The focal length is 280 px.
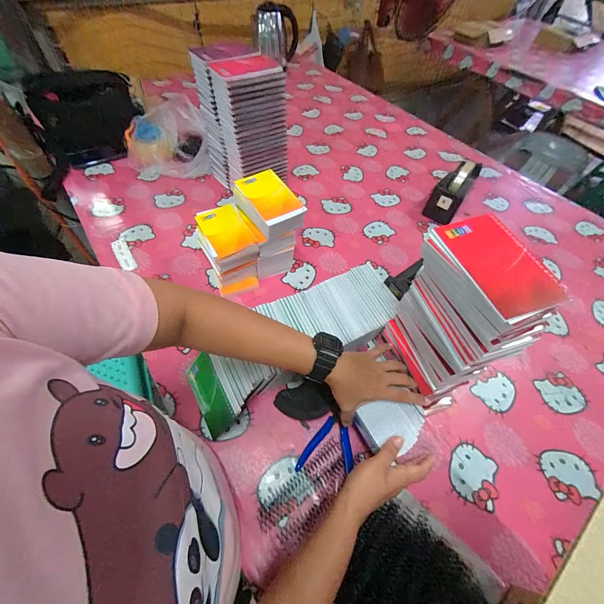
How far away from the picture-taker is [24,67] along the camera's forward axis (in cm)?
109.9

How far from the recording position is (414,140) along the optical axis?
3.306 feet

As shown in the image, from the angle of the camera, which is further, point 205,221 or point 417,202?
point 417,202

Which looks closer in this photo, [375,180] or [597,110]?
[375,180]

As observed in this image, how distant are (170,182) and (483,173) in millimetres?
961

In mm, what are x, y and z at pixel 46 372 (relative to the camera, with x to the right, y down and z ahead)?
(-169, 47, 189)

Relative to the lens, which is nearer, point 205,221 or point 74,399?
point 74,399

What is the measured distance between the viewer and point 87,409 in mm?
200

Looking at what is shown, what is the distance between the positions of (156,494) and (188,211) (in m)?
0.685

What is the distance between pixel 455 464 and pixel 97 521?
0.479m

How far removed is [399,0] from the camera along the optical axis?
58.26 inches

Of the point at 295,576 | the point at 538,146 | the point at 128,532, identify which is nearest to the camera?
the point at 128,532

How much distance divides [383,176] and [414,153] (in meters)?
0.200

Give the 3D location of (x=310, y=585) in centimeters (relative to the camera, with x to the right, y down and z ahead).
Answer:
(0.9, 27.8, 27.9)

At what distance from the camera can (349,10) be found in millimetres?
1537

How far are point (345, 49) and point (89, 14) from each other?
3.983ft

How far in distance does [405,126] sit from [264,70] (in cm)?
73.1

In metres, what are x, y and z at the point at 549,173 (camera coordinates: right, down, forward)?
(1.610, -0.832, 1.849)

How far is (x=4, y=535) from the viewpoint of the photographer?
0.131m

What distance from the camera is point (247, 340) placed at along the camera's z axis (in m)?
0.355

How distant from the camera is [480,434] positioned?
0.478 metres

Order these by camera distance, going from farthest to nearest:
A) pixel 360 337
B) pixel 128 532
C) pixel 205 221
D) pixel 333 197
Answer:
pixel 333 197, pixel 205 221, pixel 360 337, pixel 128 532

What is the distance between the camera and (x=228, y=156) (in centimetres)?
72.1
